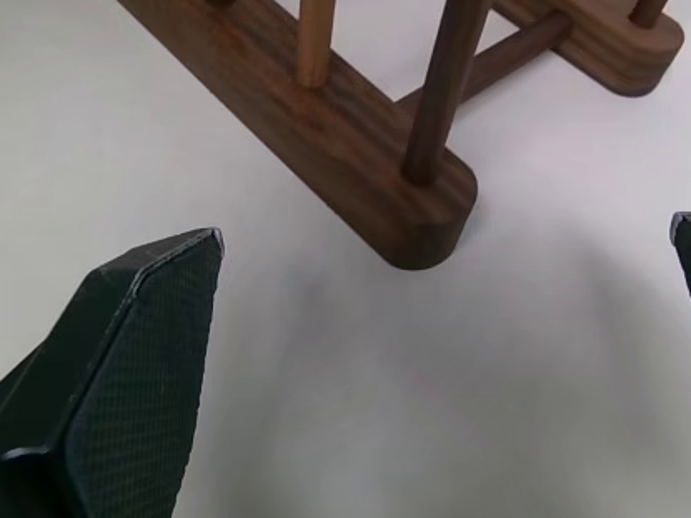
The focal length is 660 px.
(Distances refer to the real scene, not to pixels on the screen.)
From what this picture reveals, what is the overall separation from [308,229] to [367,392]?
0.041 m

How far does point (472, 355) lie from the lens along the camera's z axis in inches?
5.29

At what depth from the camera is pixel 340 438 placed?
0.400ft

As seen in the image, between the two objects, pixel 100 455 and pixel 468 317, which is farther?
pixel 468 317

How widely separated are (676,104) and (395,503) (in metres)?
0.145

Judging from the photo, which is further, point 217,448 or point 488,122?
point 488,122

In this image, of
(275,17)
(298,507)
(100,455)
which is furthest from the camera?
(275,17)

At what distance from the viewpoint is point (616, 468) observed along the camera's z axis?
0.400 feet

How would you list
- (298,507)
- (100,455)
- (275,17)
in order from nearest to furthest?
(100,455), (298,507), (275,17)

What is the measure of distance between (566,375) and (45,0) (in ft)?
0.561

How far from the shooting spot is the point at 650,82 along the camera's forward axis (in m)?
0.185

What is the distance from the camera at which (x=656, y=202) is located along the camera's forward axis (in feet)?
0.532

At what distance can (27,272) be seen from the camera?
13.5cm

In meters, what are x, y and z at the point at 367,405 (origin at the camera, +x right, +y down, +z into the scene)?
(0.004, 0.027, 0.126)

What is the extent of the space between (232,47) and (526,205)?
8.1 cm

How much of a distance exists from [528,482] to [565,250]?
55 millimetres

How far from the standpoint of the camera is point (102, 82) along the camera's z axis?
0.170 meters

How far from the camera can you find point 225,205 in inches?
5.94

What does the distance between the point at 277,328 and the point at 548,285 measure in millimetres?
60

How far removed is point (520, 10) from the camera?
0.666 ft

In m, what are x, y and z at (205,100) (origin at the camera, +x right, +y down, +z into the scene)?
(-0.036, -0.041, 0.170)

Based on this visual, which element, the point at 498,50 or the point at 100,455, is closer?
the point at 100,455

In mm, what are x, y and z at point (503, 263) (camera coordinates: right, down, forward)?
(36, 1, 148)
